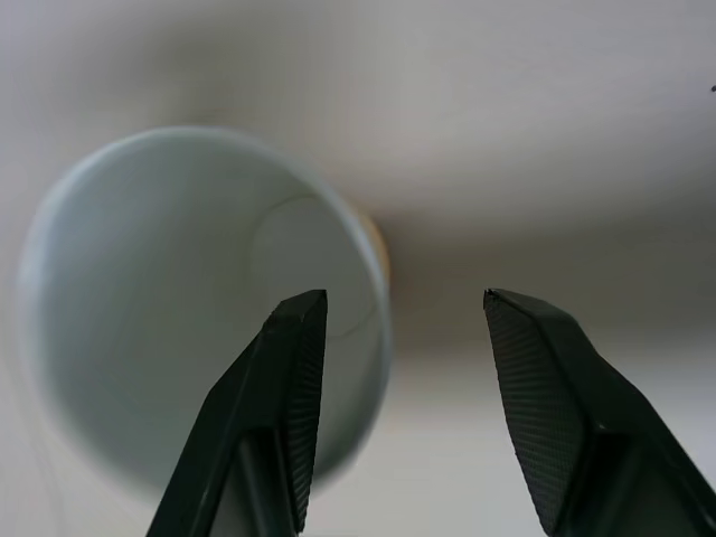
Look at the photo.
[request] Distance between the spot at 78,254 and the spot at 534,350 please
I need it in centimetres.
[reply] Roughly 9.4 centimetres in a straight line.
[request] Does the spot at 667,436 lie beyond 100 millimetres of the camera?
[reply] No
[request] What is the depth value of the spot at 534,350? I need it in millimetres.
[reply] Around 75 millimetres.
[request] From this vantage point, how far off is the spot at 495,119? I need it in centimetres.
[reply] It's roughly 14.6 centimetres from the lens.
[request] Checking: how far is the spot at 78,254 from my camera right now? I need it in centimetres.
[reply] 9.5 centimetres from the camera.
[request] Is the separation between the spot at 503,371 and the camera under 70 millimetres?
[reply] No
